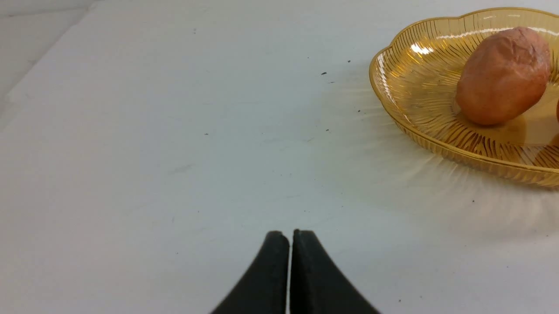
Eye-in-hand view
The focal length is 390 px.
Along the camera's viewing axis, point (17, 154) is 36.2 cm out.
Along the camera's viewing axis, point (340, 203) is 28.3 cm out.
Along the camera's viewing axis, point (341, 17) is 52.5 cm out.
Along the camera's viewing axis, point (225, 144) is 34.5 cm out.
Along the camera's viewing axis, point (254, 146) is 34.0 cm out.
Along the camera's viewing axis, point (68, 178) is 33.0 cm out.
